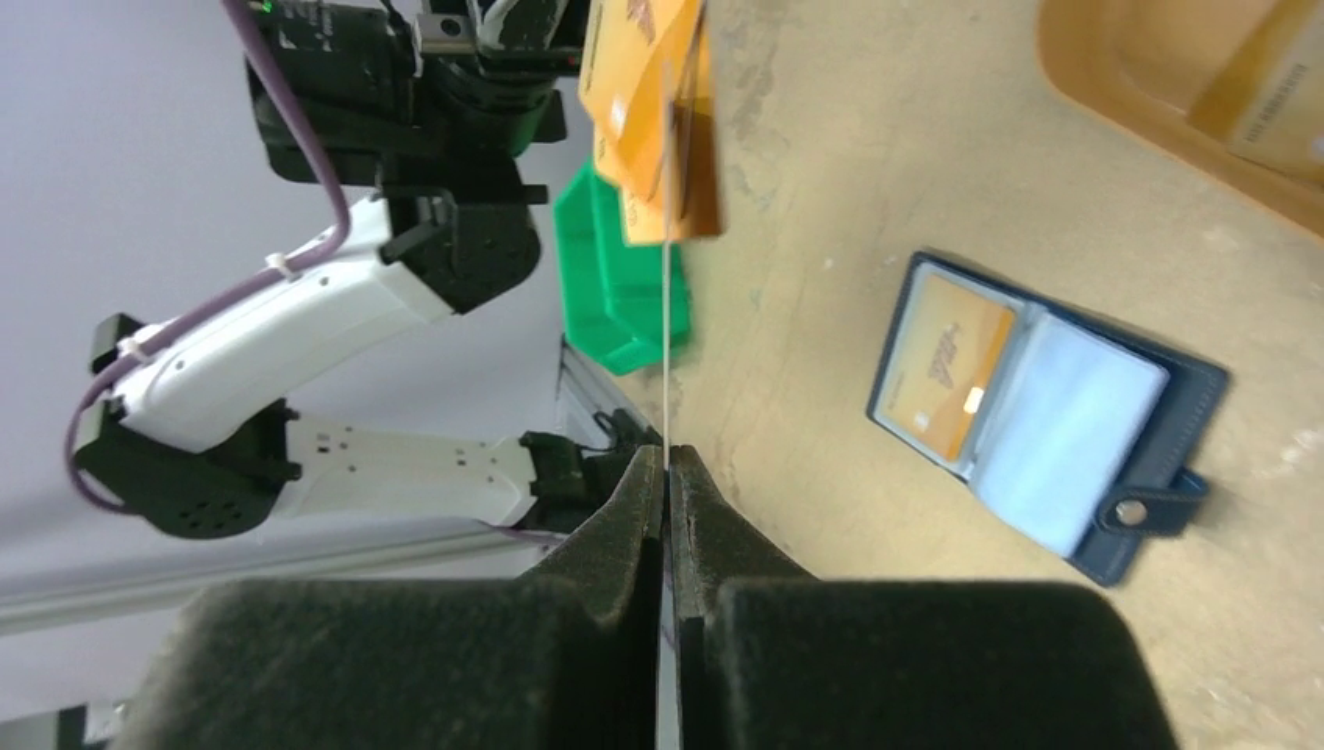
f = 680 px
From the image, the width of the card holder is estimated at 0.100 m.
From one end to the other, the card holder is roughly 0.164 m.
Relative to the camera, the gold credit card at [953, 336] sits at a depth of 0.342 m.
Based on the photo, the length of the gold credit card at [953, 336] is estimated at 0.083 m.
